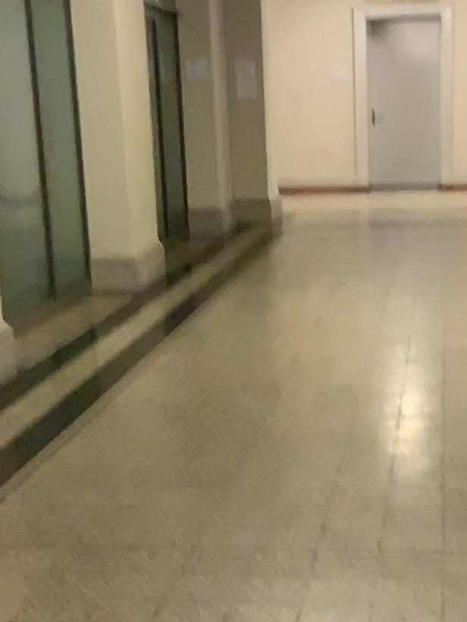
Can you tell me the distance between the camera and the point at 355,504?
4.13 meters

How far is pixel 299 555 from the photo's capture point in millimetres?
3710

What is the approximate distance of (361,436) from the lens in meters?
4.90

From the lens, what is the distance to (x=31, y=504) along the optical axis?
14.1 feet
